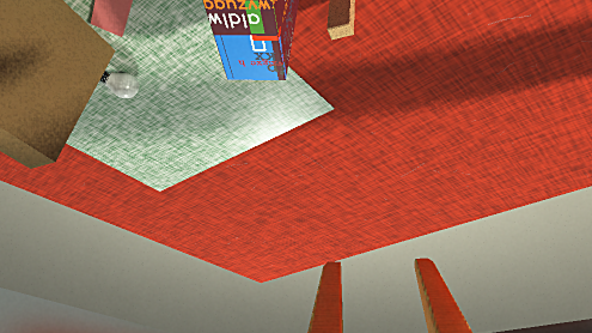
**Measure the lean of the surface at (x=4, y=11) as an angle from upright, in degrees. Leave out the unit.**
0

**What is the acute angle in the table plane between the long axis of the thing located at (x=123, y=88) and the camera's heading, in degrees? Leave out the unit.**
63

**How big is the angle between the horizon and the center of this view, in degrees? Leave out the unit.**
34

